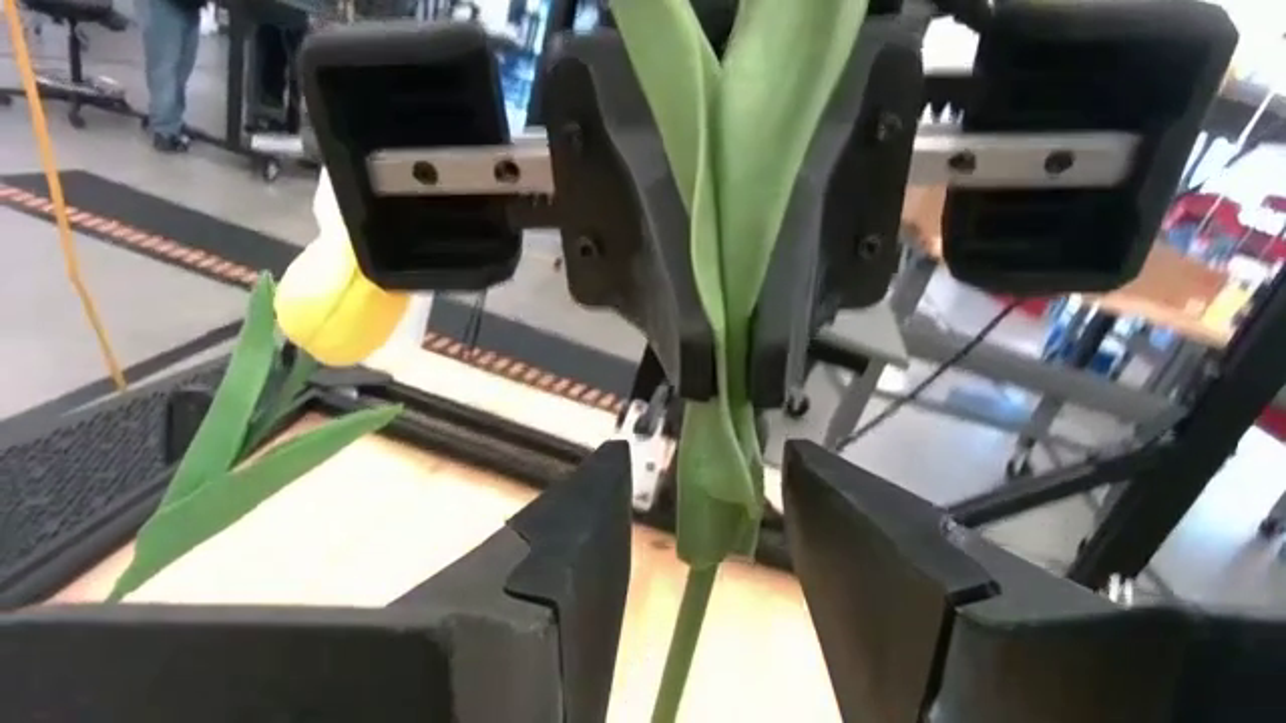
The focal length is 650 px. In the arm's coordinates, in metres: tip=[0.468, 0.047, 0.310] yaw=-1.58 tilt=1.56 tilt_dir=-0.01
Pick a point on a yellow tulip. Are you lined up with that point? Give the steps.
Yellow tulip: at (336, 312)
Where the gripper would land if it went straight down: (708, 481)
Gap right in the image ≈ -0.093 m
Gap up in the image ≈ 0.070 m
Image right, in the arm's axes = (cos(yaw), sin(yaw)) = (cos(-1.58), sin(-1.58)) = (-0.009, -1.000)
Image up, in the arm's axes = (-sin(yaw), cos(yaw)) = (1.000, -0.009)
Move = gap right × image right + gap up × image up = -0.093 × (-0.009, -1.000) + 0.070 × (1.000, -0.009) = (0.071, 0.092) m
New position = tip + move = (0.468, 0.047) + (0.071, 0.092) = (0.539, 0.139) m
Length of the move = √(0.071² + 0.092²) = 0.116 m
Lined up (within 0.02 m)? 0.116 ≥ 0.02, so no
